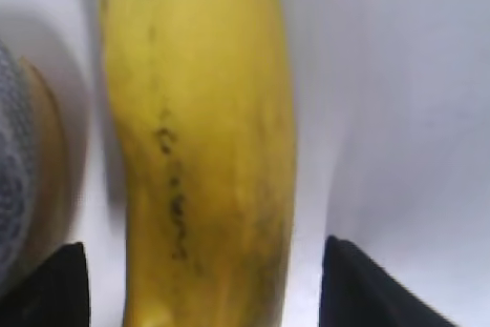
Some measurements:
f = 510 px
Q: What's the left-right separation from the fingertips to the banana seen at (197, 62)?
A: left by 0.001 m
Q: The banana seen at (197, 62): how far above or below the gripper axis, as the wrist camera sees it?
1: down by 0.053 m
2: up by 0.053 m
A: 2: up by 0.053 m
